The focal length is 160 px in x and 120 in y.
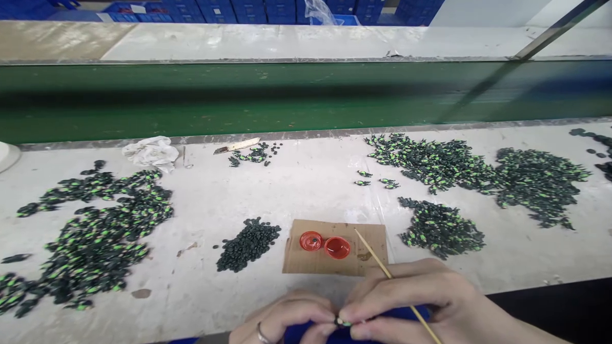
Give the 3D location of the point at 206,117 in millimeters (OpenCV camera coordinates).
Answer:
(-257, -186, 415)

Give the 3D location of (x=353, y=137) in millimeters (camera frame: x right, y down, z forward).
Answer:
(115, -110, 382)

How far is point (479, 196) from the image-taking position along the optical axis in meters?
0.313

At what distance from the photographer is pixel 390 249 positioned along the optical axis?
0.265m

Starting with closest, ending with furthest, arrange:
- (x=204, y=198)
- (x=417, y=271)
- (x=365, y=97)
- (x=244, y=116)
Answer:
(x=417, y=271)
(x=204, y=198)
(x=244, y=116)
(x=365, y=97)

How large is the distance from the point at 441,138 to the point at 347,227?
14.53 inches

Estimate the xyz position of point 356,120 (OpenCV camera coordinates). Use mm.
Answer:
(136, -183, 420)

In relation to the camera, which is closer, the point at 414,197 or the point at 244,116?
the point at 414,197

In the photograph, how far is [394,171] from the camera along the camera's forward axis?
1.110 ft

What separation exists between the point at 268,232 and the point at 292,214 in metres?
0.055

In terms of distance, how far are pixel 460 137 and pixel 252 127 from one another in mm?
519

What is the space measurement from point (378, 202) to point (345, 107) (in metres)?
0.354

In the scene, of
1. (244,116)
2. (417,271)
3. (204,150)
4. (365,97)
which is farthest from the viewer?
(365,97)

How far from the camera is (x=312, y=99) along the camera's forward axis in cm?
46.9

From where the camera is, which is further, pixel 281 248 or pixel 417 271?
pixel 281 248

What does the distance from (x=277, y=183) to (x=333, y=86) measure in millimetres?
441

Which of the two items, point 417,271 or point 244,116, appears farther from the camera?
point 244,116

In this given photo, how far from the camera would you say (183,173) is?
33.0cm

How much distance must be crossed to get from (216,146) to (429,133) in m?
0.514

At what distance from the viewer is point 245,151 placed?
0.350 metres

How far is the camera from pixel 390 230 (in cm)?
27.9

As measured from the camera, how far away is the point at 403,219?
29.0cm

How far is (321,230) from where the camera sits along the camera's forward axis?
27.7cm
